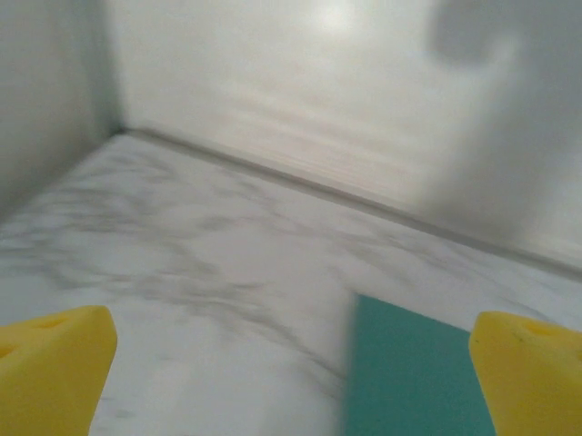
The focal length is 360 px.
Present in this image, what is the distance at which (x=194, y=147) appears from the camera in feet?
1.78

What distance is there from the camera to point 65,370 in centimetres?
7.6

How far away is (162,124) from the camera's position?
21.48 inches

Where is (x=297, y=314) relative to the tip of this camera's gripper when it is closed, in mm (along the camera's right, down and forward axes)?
(7, 73, 277)

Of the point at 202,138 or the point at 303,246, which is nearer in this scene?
the point at 303,246

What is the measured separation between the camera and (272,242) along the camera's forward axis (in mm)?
436

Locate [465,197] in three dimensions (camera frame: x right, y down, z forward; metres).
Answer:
(0.231, -0.025, 0.467)

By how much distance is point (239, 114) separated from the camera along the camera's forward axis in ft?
1.60

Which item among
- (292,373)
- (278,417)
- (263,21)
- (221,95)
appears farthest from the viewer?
(221,95)

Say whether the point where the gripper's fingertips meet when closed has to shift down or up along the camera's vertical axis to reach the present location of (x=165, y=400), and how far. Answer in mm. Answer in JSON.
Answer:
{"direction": "down", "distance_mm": 124}

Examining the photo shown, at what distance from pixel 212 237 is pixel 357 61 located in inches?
10.26

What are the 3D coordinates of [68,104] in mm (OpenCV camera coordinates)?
(-303, -154, 483)

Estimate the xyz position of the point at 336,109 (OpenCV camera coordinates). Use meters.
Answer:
(0.058, -0.132, 0.438)

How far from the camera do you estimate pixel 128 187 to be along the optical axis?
46.2cm

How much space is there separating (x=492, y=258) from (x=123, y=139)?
1.816 feet

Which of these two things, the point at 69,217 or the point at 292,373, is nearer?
the point at 292,373

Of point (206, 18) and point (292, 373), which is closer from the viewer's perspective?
point (292, 373)

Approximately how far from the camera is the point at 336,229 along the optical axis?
18.49 inches

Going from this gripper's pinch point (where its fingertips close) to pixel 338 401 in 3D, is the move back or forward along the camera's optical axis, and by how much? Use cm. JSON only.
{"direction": "forward", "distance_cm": 22.1}

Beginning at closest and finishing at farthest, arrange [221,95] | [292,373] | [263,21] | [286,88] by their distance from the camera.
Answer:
[292,373], [263,21], [286,88], [221,95]

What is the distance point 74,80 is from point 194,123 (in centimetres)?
16.5

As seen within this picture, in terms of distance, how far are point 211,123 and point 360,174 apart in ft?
0.74

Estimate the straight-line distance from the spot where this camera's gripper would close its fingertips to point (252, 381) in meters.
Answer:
0.26

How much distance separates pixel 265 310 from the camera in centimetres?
37.0

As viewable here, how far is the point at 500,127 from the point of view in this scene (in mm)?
392

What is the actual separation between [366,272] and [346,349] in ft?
0.34

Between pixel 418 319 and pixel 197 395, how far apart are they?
242mm
